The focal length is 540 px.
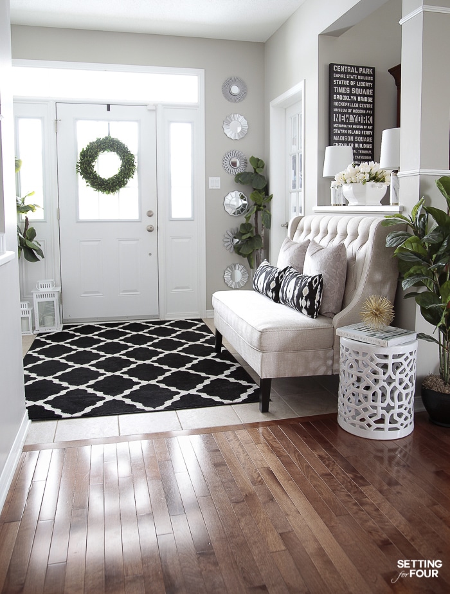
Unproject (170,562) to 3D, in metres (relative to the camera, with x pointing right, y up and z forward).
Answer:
(-0.18, -0.85, 1.74)

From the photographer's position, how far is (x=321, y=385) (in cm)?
348

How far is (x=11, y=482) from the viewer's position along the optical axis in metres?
2.25

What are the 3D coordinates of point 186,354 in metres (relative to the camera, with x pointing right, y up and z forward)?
(-0.30, -0.44, 4.21)

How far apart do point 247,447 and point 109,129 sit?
3649 millimetres

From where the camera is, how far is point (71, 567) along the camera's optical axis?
172 cm

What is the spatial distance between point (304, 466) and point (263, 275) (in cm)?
172

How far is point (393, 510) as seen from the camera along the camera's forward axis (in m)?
2.03

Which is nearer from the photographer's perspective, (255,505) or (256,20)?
(255,505)

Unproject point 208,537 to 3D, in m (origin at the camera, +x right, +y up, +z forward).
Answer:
(-0.06, -0.83, 1.87)

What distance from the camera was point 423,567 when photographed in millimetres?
1714

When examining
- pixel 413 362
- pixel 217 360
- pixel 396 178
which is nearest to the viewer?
pixel 413 362

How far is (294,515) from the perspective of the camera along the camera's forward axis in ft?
6.59

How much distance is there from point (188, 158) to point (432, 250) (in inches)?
126

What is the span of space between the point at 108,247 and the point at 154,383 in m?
2.16

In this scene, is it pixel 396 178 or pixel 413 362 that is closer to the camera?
pixel 413 362

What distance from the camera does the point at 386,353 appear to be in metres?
2.57

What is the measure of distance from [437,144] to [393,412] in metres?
1.41

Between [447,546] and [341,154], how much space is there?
2738 millimetres

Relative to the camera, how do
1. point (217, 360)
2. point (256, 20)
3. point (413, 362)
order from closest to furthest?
point (413, 362), point (217, 360), point (256, 20)

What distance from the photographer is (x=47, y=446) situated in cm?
261

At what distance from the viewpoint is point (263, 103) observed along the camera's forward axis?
5.46m

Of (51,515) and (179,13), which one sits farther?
(179,13)
